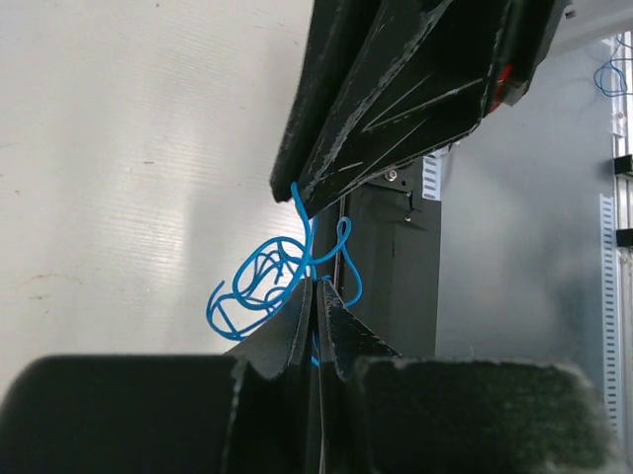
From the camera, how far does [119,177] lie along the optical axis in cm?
33.7

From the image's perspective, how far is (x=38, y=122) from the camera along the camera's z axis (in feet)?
1.03

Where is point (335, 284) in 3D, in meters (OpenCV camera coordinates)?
(0.018, 0.045, 0.416)

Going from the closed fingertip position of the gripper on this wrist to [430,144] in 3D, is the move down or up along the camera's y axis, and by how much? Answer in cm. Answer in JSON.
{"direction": "up", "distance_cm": 5.6}

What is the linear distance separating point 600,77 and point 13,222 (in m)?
0.86

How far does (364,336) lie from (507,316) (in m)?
0.50

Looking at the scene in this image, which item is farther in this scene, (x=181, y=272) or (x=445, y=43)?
(x=181, y=272)

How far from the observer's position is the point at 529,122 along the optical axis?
0.57m

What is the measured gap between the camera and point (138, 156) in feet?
1.13

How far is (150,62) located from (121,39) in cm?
3.0

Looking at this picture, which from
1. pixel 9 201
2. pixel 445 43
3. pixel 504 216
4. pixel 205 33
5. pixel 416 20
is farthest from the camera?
pixel 504 216

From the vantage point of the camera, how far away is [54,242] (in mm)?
312

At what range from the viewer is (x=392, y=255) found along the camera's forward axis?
44.5 centimetres

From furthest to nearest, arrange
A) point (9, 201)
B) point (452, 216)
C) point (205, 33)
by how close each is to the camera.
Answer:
point (452, 216) > point (205, 33) > point (9, 201)

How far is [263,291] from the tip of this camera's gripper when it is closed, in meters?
0.24

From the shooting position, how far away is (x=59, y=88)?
32.4 centimetres

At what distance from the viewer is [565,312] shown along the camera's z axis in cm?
56.9

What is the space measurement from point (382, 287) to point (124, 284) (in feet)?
0.85

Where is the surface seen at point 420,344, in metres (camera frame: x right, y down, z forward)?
(0.118, 0.117, 0.449)

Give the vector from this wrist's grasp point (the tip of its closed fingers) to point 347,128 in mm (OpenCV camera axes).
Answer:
(11, -55, -21)

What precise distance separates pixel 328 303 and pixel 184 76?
13.27 inches

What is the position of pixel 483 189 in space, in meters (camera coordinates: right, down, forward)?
(0.221, -0.073, 0.521)

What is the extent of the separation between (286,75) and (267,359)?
39.6cm

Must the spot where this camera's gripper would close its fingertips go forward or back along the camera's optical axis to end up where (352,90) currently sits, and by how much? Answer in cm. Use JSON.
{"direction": "back", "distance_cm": 2.7}

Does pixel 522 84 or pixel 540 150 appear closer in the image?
pixel 522 84

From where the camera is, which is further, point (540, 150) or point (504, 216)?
point (540, 150)

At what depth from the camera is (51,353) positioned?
30.5 cm
